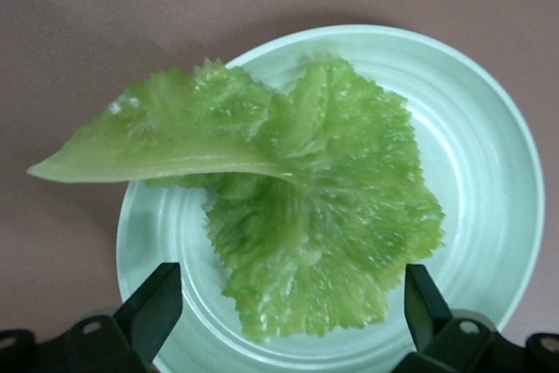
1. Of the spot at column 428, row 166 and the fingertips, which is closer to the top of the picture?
The spot at column 428, row 166
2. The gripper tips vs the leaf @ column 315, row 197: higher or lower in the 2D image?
Lower
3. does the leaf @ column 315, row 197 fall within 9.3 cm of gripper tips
Yes
